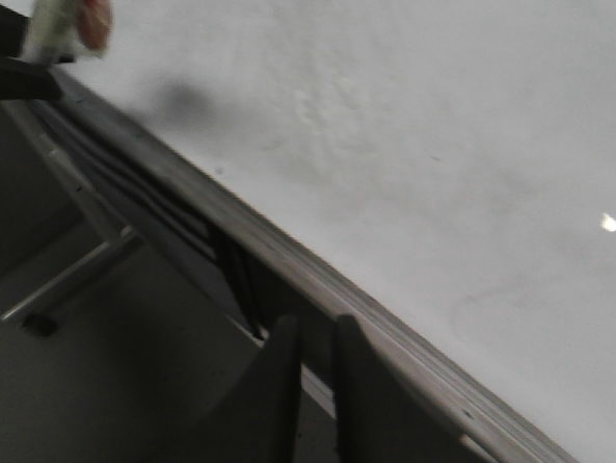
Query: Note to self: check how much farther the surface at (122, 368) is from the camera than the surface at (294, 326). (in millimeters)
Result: 1060
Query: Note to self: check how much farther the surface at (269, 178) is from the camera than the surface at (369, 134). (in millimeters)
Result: 34
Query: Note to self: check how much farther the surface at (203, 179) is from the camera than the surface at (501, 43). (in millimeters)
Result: 94
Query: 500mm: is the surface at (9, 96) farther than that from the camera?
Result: no
